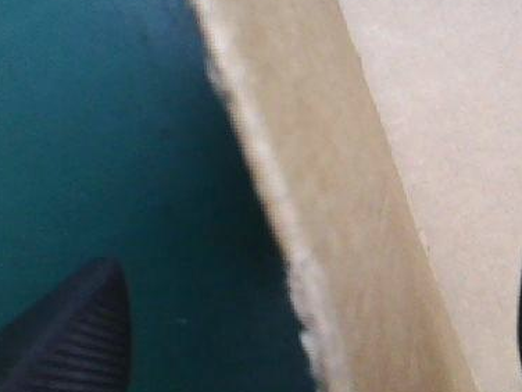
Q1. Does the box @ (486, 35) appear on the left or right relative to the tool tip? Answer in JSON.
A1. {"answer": "right"}

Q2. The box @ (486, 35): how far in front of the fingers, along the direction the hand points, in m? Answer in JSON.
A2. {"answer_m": 0.076}

